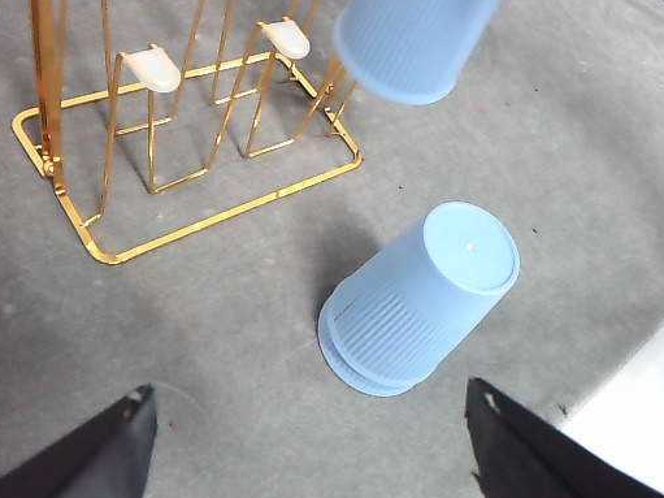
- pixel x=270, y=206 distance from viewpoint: 17.3in
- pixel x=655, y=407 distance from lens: 18.5in
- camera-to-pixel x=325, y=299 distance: 16.4in
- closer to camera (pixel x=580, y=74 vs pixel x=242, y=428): pixel x=242, y=428
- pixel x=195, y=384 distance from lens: 13.9in
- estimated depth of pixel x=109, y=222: 15.2in
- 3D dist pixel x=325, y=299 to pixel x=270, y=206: 3.3in
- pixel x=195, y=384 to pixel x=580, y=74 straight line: 21.9in
